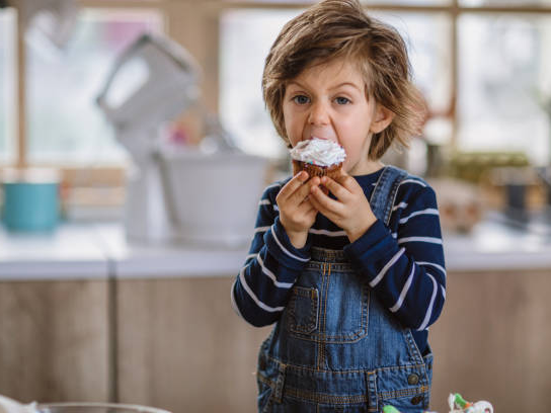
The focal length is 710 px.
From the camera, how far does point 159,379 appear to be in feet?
5.05

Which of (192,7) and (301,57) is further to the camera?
(192,7)

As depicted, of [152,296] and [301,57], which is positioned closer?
[301,57]

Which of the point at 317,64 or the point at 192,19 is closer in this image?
the point at 317,64

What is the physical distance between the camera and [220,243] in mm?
1608

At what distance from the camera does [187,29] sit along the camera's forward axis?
360 centimetres

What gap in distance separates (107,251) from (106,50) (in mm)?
2462

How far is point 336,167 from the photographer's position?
2.44ft

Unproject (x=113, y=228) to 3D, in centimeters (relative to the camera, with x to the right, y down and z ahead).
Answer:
(-45, 6, 197)

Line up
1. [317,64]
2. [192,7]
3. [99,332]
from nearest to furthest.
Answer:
1. [317,64]
2. [99,332]
3. [192,7]

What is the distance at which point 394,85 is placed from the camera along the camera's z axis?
79cm

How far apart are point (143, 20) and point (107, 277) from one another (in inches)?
99.1

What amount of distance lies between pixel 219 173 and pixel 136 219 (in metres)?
0.25

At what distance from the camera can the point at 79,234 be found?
1.83 meters

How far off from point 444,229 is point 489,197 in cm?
94

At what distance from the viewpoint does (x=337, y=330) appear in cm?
80

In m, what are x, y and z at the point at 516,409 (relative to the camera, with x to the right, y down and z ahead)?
(0.56, 0.47, 1.66)

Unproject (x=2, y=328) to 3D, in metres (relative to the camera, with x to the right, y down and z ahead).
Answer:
(-0.58, 0.26, 1.48)

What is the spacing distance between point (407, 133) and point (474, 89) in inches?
131

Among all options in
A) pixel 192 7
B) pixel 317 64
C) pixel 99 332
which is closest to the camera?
pixel 317 64

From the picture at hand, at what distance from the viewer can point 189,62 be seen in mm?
1706

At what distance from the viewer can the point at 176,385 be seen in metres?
1.55

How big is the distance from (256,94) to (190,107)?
212cm
